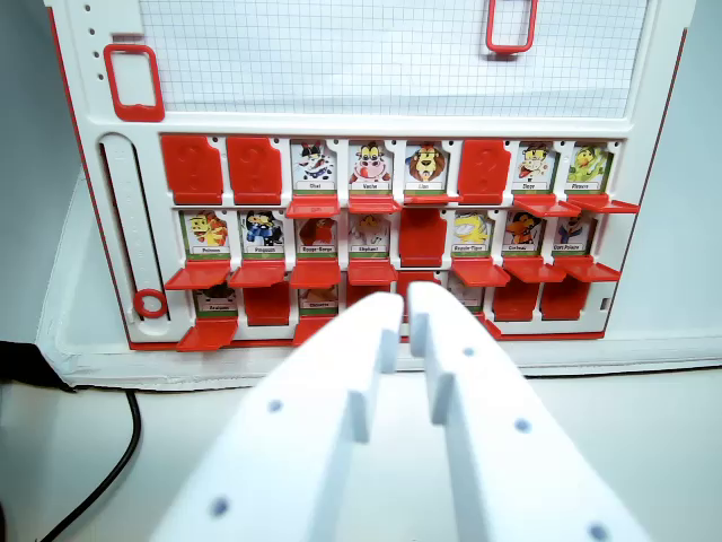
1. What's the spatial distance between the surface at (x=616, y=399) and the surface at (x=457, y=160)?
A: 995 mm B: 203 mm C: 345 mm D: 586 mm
B
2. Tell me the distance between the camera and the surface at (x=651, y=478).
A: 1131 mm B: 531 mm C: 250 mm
C
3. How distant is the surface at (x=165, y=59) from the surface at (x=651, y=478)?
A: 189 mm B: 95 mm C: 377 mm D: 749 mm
C
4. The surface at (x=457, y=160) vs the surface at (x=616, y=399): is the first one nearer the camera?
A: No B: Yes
B
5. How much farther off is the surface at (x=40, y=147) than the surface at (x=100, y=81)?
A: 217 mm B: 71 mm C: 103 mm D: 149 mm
B
